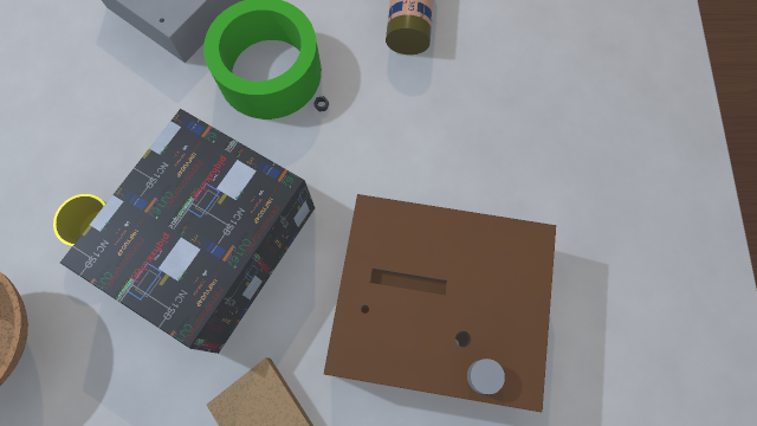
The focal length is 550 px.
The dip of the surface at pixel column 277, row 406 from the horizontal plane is 18 deg.
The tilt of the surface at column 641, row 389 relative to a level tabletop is 0 deg.
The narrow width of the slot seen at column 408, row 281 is 11 mm.
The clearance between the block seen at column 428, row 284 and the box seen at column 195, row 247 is 42 mm.
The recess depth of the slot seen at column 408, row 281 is 9 mm.
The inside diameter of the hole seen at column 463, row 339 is 12 mm.
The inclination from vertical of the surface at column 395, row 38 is 0 deg.
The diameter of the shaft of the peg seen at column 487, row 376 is 24 mm.
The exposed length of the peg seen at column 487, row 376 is 17 mm.
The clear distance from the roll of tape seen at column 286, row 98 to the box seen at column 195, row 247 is 45 mm.
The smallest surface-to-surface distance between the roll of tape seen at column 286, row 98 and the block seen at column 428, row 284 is 126 mm.
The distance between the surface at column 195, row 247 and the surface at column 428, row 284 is 183 mm.
